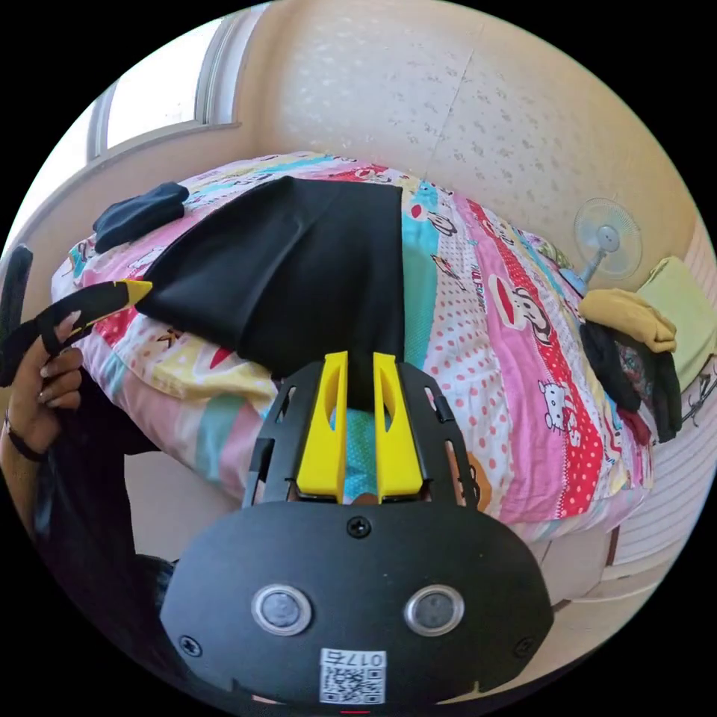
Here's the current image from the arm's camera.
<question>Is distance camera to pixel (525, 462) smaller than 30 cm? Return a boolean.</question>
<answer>True</answer>
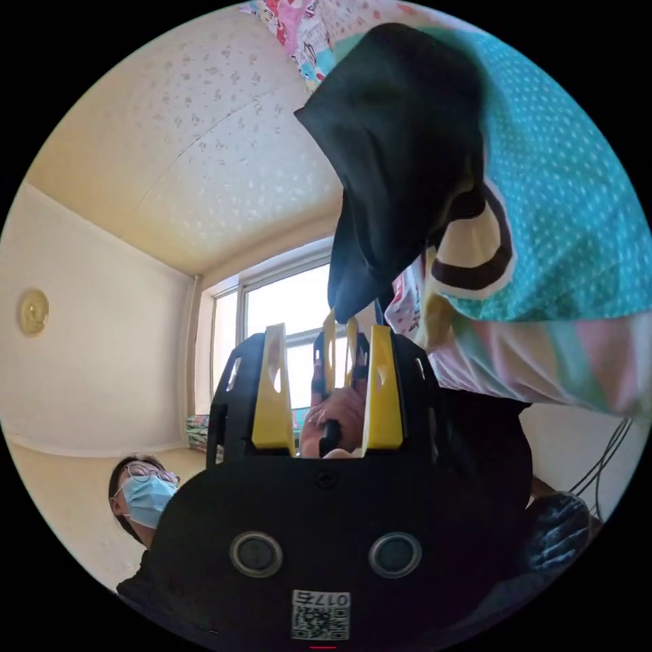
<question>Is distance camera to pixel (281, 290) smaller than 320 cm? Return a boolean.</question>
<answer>True</answer>
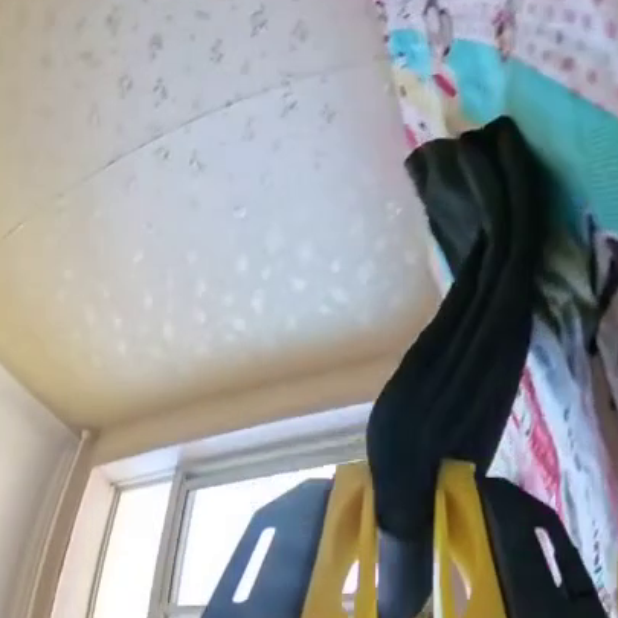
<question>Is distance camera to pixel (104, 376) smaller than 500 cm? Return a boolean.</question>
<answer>True</answer>
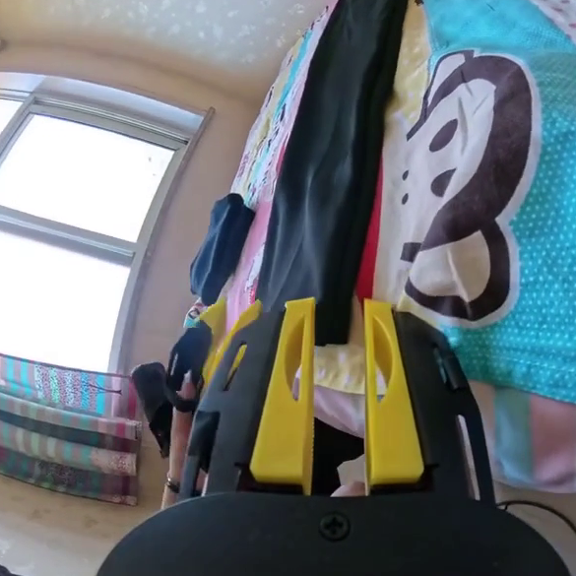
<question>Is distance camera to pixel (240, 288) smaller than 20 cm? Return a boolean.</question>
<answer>False</answer>
